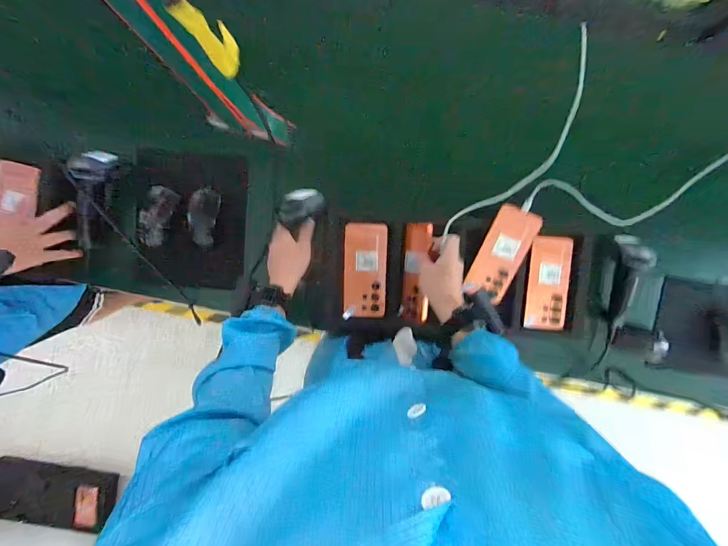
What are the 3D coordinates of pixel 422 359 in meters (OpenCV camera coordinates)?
(0.089, 0.133, 0.512)

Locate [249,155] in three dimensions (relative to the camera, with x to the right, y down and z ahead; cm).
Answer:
(-20.6, -21.3, 60.0)

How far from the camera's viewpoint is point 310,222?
1.916 feet

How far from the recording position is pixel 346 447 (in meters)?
0.285

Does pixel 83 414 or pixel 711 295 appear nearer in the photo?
pixel 711 295

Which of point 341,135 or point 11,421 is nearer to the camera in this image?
point 341,135

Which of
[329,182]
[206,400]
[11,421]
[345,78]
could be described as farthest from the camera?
[11,421]

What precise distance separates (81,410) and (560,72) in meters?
2.079

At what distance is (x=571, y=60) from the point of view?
1.282ft

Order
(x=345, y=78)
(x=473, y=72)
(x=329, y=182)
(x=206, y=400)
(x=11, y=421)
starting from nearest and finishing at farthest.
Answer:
(x=206, y=400)
(x=473, y=72)
(x=345, y=78)
(x=329, y=182)
(x=11, y=421)

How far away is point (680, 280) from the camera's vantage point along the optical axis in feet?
2.426

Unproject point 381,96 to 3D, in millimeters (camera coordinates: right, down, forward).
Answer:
(28, -280, 529)

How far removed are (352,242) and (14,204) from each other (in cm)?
57.7

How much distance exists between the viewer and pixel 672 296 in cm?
76.5

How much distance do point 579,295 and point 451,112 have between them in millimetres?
479

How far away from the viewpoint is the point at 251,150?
23.40 inches

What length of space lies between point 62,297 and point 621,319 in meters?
1.129

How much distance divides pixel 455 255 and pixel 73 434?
6.284 ft

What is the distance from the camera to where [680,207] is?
2.342 ft

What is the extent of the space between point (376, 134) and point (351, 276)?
24.9cm

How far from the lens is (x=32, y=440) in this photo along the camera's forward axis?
138.6 centimetres

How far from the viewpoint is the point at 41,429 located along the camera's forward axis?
1404mm

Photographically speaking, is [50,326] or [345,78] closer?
[345,78]
